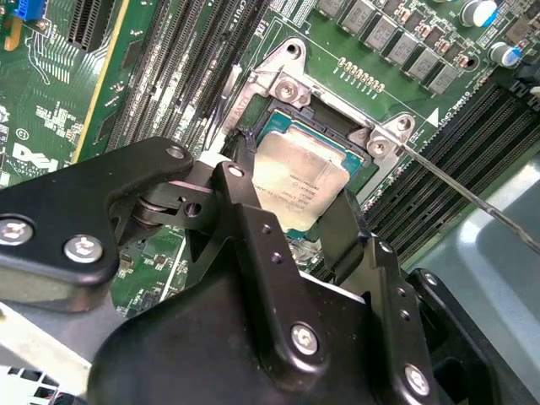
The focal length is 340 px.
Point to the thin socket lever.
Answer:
(472, 200)

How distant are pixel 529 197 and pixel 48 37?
21.2cm

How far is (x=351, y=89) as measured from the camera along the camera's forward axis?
0.13 metres

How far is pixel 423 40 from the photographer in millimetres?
124

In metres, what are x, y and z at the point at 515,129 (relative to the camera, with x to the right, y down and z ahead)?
(0.105, -0.030, 0.141)

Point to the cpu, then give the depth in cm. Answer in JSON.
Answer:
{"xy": [300, 179], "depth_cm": 15.0}

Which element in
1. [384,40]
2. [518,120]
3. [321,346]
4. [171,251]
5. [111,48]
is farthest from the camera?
[171,251]

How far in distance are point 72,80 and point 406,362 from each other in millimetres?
148

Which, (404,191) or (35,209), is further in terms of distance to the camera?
(404,191)

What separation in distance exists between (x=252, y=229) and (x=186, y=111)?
73mm

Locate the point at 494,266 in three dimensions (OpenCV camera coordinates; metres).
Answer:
(0.102, 0.030, 0.151)

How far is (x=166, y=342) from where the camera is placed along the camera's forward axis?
5.7 centimetres

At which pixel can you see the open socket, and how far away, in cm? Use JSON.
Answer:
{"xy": [315, 115], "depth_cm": 14.0}

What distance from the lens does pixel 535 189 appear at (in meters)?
0.15

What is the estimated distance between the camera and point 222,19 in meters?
0.12

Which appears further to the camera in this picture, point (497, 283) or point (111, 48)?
point (497, 283)

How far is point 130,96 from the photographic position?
13.2cm

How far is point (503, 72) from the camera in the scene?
0.420ft

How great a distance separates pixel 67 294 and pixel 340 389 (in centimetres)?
5.5

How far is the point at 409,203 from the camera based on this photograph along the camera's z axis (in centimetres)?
16.2
